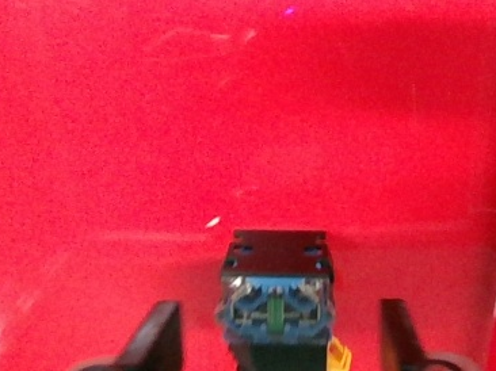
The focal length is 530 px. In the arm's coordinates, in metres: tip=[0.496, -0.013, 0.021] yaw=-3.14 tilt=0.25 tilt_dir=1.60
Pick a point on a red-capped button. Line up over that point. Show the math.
Red-capped button: at (277, 322)
Going straight down, the gripper lands at: (281, 347)
Error right in the image ≈ -0.001 m
Error up in the image ≈ 0.009 m
Image right, in the arm's axes = (cos(yaw), sin(yaw)) = (cos(-3.14), sin(-3.14)) = (-1.000, -0.002)
Image up, in the arm's axes = (-sin(yaw), cos(yaw)) = (0.002, -1.000)
Move = error right × image right + error up × image up = -0.001 × (-1.000, -0.002) + 0.009 × (0.002, -1.000) = (0.001, -0.009) m
Goal = tip + move = (0.496, -0.013) + (0.001, -0.009) = (0.497, -0.022) m
Distance to move = √(0.001² + (-0.009)²) = 0.009 m
Lined up to begin with (within 0.02 m)? 0.009 < 0.02, so yes
